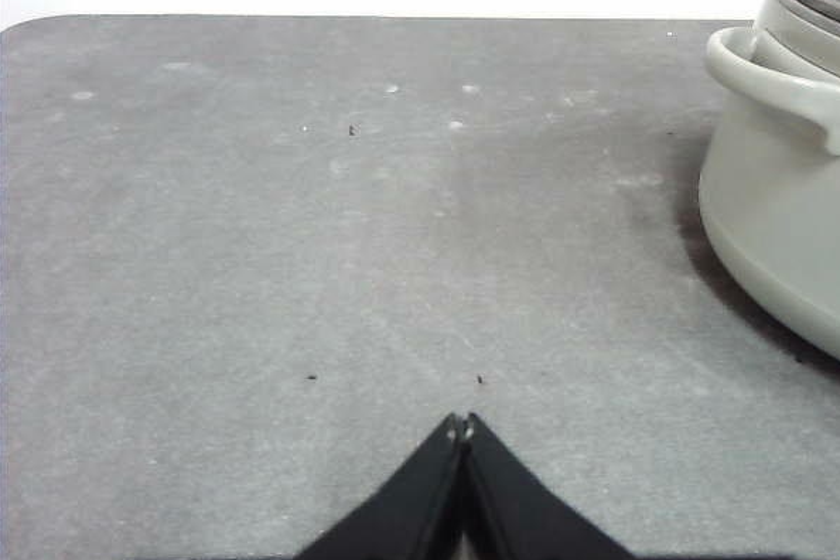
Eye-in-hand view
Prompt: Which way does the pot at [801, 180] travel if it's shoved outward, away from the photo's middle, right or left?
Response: right

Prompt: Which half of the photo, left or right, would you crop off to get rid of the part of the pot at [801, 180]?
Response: right

